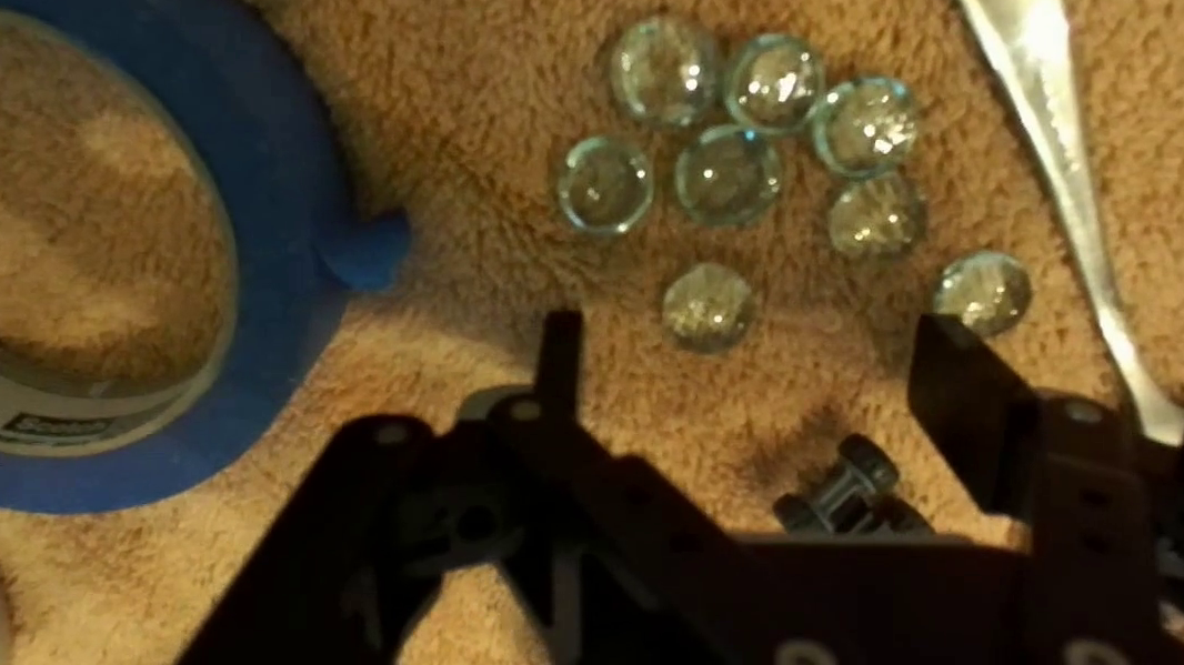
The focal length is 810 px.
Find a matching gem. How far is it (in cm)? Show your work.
Location: (982, 292)
Edges: (944, 270), (1026, 311)
Span in pixels = √((1026 − 944)² + (311 − 270)²) = 92 px
Real span ≈ 1.9 cm
Depth = focal length × real span ÷ span in pixels = 810 × 1.9 ÷ 92 = 16.7 cm
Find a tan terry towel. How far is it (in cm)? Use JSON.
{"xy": [459, 89], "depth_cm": 14.9}
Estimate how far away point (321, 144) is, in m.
0.144
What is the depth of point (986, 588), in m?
0.088
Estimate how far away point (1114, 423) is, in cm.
11.9
